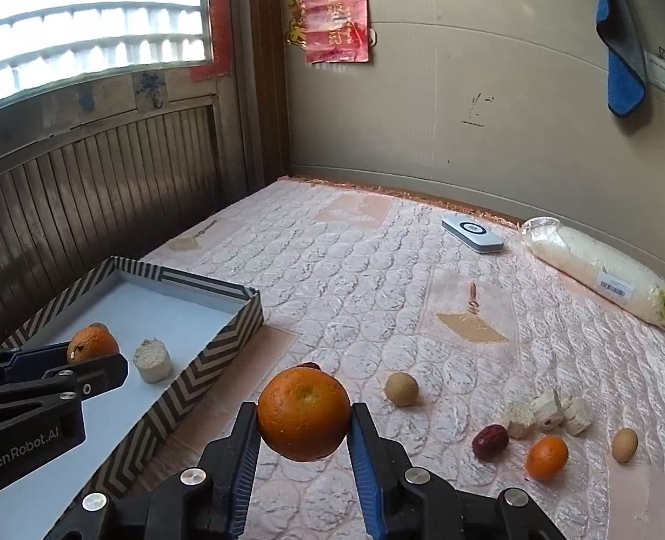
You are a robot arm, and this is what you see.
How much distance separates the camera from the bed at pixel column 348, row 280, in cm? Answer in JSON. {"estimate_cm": 36.3}
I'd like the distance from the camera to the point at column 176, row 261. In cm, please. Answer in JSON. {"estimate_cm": 40.8}
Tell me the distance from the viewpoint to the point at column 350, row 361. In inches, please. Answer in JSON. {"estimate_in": 10.4}
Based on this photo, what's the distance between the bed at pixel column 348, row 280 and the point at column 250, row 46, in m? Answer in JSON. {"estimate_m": 0.652}
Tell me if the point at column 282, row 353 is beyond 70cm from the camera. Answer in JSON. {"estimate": false}
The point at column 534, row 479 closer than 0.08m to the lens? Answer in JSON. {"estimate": false}
